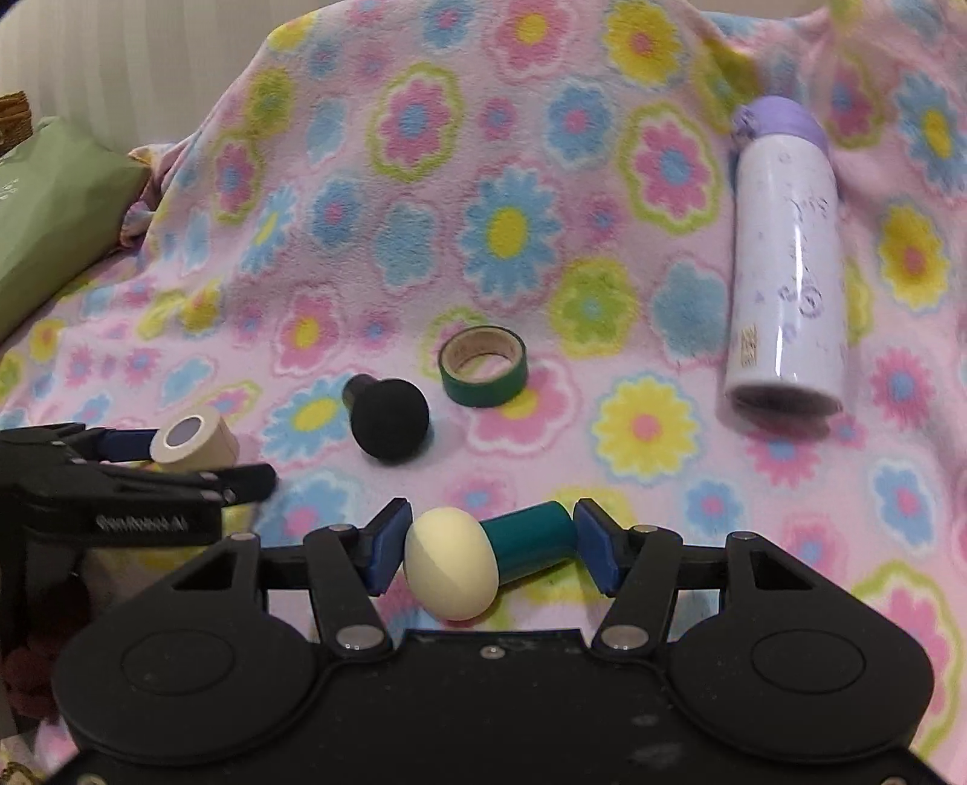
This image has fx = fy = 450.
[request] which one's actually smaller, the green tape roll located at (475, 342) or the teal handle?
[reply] The teal handle.
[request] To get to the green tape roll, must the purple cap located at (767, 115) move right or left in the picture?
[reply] Left.
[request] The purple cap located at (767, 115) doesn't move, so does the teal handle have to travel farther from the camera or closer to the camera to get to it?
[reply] Farther.
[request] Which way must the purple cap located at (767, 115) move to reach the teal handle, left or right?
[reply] Left.
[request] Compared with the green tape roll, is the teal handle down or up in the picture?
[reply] Down.
